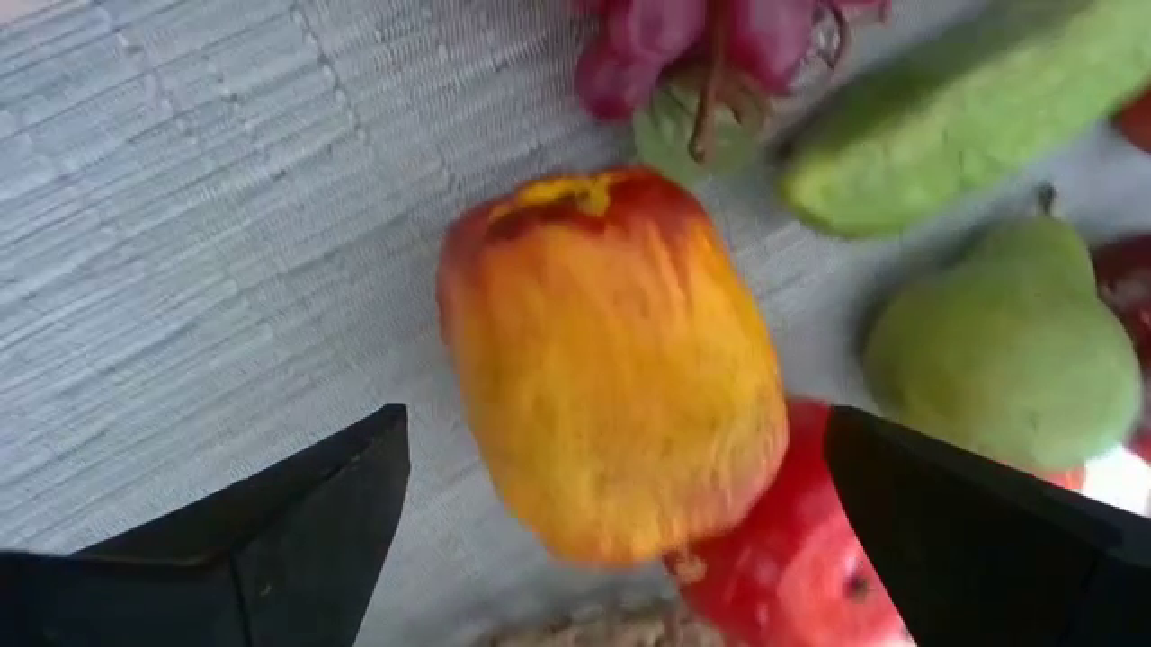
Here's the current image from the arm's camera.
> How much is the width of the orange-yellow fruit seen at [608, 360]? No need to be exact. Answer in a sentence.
The span of the orange-yellow fruit seen at [608, 360] from edge to edge is 6cm.
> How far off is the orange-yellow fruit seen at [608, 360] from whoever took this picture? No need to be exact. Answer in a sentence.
The distance between the lens and the orange-yellow fruit seen at [608, 360] is 10cm.
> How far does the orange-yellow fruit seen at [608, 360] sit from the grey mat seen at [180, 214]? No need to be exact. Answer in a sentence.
The vector from the grey mat seen at [180, 214] to the orange-yellow fruit seen at [608, 360] has a length of 10cm.
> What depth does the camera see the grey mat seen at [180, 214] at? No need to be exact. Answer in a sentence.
The grey mat seen at [180, 214] lies at roughly 13cm from the camera.
